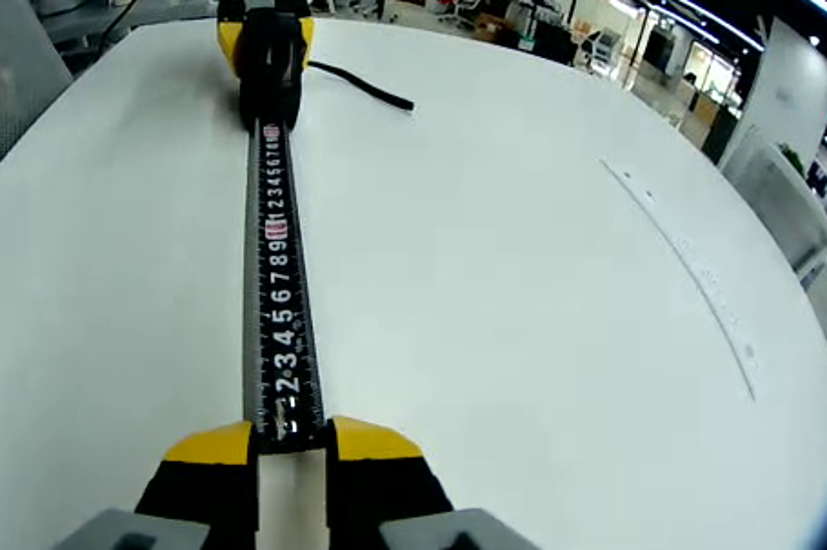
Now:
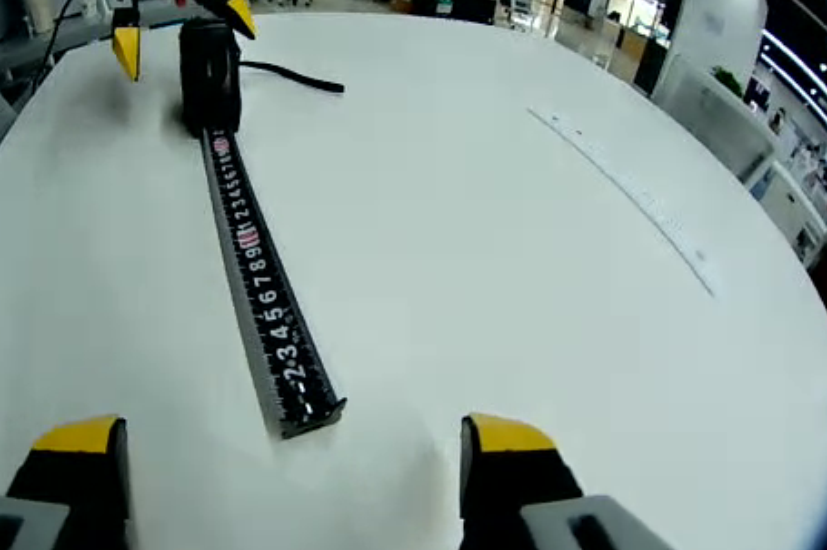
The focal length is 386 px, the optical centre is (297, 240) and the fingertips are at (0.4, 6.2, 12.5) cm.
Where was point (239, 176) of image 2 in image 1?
[282, 166]
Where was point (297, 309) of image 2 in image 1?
[308, 316]
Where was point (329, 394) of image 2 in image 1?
[318, 416]
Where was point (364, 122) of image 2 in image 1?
[425, 143]
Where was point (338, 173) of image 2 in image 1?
[393, 193]
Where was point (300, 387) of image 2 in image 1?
[290, 401]
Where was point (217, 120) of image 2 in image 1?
[272, 113]
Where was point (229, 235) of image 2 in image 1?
[257, 222]
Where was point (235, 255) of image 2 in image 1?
[257, 244]
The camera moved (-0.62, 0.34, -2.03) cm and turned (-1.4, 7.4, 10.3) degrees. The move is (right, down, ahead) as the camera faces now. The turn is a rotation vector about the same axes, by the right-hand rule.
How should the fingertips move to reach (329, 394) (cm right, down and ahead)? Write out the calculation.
Match in image 1: (318, 416)
Lens distortion: too large to triangulate
Estimated depth ~ 13.4 cm
Right of the camera ~ 1.2 cm
Down from the camera ~ 5.7 cm
From the fingertips = (right, down, depth) - fingertips = (1.2, 5.7, 13.4) - (0.4, 6.2, 12.5) = (0.8, -0.5, 0.9) cm
Between the fingers? maybe
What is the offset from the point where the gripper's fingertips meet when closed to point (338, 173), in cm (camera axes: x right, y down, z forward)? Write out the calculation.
Match in image 1: (393, 193)
Lens distortion: small
Without the rotation = (393, 193) rotated by (1.4, -7.4, -10.3) degrees = (331, 173)
Parallax in x = 331 - 338 = -7 px, too small to triangulate
Estimated depth ~ 26.0 cm
Right of the camera ~ 2.9 cm
Down from the camera ~ -4.6 cm
From the fingertips = (right, down, depth) - fingertips = (2.9, -4.6, 26.0) - (0.4, 6.2, 12.5) = (2.5, -10.8, 13.5) cm
Between the fingers? no
